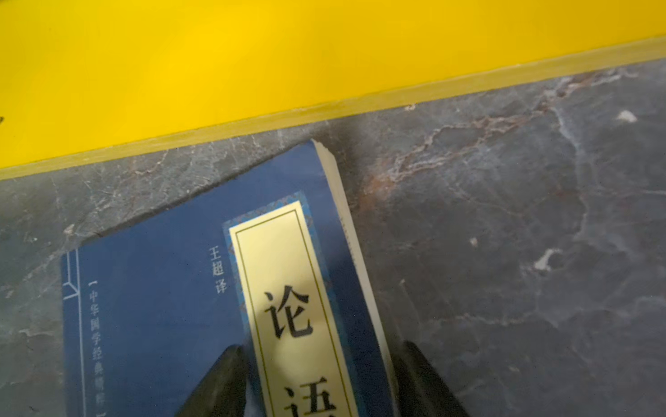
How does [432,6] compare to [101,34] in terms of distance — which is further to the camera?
[101,34]

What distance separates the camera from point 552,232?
0.09 meters

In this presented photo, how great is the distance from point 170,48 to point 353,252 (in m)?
0.11

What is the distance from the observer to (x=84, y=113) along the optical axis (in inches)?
5.31

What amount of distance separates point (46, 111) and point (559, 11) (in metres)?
0.21

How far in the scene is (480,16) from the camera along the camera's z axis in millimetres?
96

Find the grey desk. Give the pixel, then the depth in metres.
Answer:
(552, 262), 0.091 metres

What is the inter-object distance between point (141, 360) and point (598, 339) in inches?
5.90

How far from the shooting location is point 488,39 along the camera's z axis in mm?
95

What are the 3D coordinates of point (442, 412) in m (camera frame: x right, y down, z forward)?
(0.024, 0.042, 0.069)

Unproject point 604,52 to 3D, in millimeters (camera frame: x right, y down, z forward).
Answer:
(78, -42, 88)

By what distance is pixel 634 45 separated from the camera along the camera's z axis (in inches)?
3.40

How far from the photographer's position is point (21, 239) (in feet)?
0.48

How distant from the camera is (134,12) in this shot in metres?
0.13

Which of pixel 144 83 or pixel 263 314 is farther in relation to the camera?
pixel 144 83

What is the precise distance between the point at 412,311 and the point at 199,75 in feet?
0.38

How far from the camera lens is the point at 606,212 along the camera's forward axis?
0.09 meters

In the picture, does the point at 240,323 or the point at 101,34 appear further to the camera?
the point at 101,34
